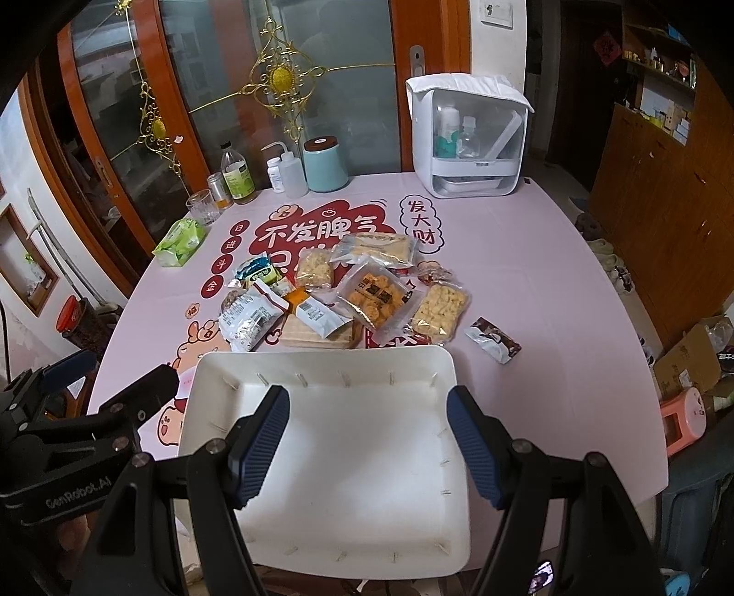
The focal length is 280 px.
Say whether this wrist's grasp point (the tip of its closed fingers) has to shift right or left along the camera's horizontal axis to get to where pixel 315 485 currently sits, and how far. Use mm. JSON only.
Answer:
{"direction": "left", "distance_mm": 65}

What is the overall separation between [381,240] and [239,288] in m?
0.286

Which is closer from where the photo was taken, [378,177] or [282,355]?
[282,355]

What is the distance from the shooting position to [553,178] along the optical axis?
6.936ft

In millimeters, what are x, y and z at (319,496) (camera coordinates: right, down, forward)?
(-58, 217, 284)

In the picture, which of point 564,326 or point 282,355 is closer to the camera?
point 282,355

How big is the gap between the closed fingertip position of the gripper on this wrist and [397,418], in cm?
23.0

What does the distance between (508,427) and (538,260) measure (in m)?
0.342

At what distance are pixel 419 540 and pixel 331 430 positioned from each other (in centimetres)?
17.8

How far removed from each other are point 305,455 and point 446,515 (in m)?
0.187

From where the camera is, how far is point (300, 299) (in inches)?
16.99

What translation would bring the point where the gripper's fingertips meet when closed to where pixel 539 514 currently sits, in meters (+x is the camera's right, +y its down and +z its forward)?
(0.045, 0.017, -0.078)

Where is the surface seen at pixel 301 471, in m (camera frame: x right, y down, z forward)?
(-0.082, 0.193, 0.304)

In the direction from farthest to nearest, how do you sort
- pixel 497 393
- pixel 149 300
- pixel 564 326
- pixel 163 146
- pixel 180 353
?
pixel 163 146
pixel 149 300
pixel 180 353
pixel 564 326
pixel 497 393

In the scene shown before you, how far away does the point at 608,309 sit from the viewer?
0.389m

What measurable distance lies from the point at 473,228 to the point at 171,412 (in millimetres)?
673

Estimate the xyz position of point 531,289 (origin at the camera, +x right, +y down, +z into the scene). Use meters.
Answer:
(0.291, -0.046, 0.437)

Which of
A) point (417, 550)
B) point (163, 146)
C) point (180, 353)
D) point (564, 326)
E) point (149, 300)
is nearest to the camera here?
point (417, 550)

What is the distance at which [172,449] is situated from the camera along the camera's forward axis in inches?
12.67

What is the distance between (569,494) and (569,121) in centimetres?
338.0

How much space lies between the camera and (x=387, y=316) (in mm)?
397

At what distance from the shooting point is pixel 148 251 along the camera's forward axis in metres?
0.947

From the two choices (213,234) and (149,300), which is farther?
(213,234)

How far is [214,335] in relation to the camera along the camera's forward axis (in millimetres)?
443

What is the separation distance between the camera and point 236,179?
25.33 inches

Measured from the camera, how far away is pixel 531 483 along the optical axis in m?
0.062

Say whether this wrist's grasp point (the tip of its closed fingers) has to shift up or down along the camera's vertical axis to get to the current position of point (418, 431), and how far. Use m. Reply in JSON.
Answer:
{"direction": "down", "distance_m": 0.106}
